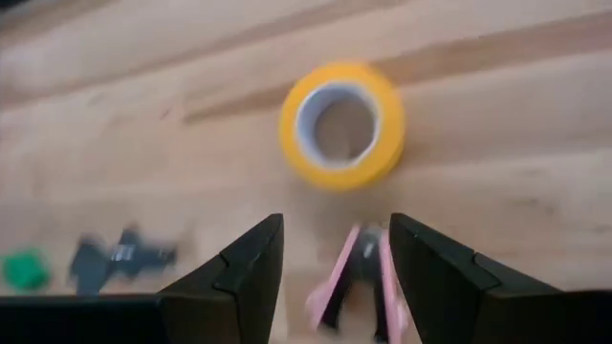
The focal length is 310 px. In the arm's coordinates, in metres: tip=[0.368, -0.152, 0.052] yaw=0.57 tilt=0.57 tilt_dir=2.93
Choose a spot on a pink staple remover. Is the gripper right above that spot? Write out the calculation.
Pink staple remover: pixel (364, 263)
Going straight down, the gripper lands at: (379, 209)
Error right in the image ≈ -0.008 m
Error up in the image ≈ -0.029 m
Image right, in the arm's axes = (cos(yaw), sin(yaw)) = (cos(0.57), sin(0.57)) = (0.842, 0.540)
Image up, in the arm's axes = (-sin(yaw), cos(yaw)) = (-0.540, 0.842)
Move = error right · image right + error up · image up = -0.008 · (0.842, 0.540) + (-0.029) · (-0.540, 0.842) = (0.009, -0.029) m
Goal = tip + move = (0.368, -0.152) + (0.009, -0.029) = (0.377, -0.181) m
Distance to move = √(0.009² + (-0.029)²) = 0.030 m
Lined up (within 0.02 m)? 0.030 ≥ 0.02, so no
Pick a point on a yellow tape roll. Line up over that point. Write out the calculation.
Yellow tape roll: pixel (340, 80)
Going straight down, the gripper lands at: (379, 209)
Error right in the image ≈ -0.013 m
Error up in the image ≈ 0.064 m
Image right, in the arm's axes = (cos(yaw), sin(yaw)) = (cos(0.57), sin(0.57)) = (0.842, 0.540)
Image up, in the arm's axes = (-sin(yaw), cos(yaw)) = (-0.540, 0.842)
Move = error right · image right + error up · image up = -0.013 · (0.842, 0.540) + 0.064 · (-0.540, 0.842) = (-0.046, 0.047) m
Goal = tip + move = (0.368, -0.152) + (-0.046, 0.047) = (0.322, -0.105) m
Distance to move = √((-0.046)² + 0.047²) = 0.066 m
Lined up to begin with (within 0.02 m)? 0.066 ≥ 0.02, so no
